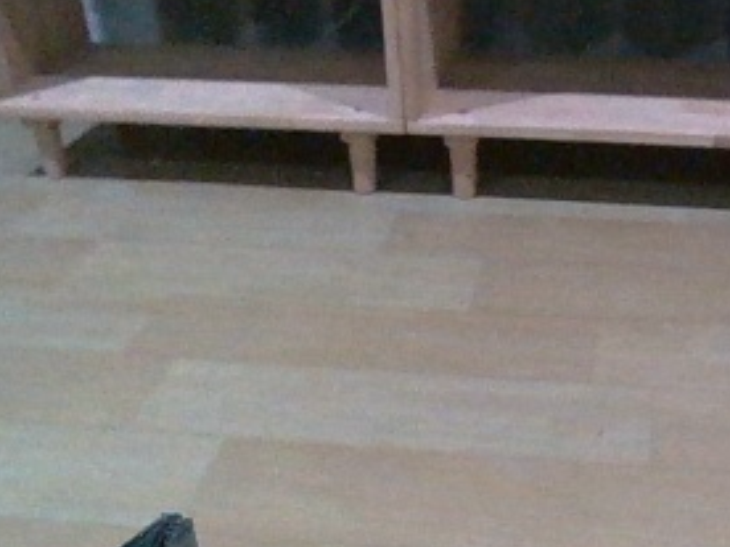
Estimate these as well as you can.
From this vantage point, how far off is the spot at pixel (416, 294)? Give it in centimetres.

117.8

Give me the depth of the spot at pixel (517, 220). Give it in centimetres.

130.3

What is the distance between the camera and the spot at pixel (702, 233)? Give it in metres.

1.237

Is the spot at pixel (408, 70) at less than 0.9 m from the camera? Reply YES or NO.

NO

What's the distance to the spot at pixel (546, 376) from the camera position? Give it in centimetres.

102.6

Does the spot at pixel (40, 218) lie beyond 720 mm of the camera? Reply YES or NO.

YES

